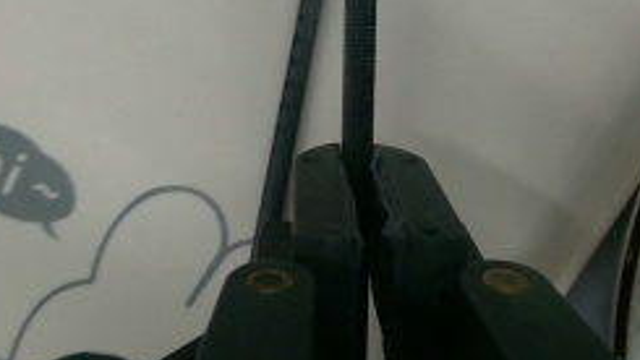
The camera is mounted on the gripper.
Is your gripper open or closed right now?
It's closed or nearly closed, with only a narrow gap between the jaws.
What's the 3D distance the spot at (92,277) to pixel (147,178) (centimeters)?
Somewhere around 2.6 centimeters.
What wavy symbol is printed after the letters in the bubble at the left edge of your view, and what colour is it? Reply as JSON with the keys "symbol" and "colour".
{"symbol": "~", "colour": "white"}
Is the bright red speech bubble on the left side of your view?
There is a speech bubble on the left, but it is grey rather than bright red.
